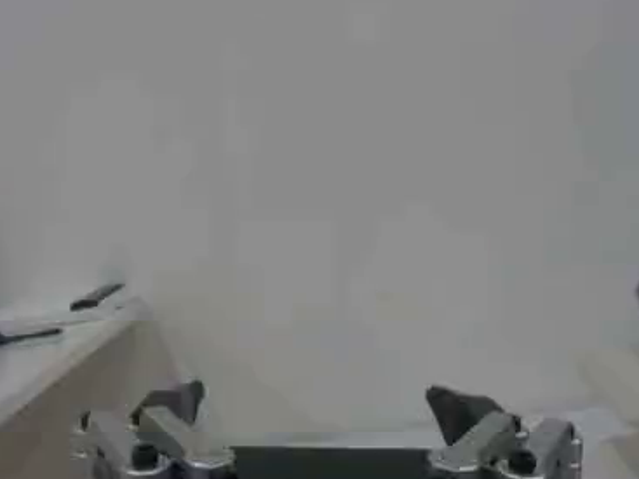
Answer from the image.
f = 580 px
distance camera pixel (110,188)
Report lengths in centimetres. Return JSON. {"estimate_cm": 69.7}
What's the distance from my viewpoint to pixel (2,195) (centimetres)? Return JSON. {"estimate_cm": 71.3}
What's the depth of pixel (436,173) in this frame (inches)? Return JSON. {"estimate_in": 25.8}
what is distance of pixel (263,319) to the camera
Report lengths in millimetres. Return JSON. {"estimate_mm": 693}
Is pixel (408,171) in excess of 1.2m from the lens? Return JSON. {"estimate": false}
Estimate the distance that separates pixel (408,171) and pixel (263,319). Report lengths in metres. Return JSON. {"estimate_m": 0.244}
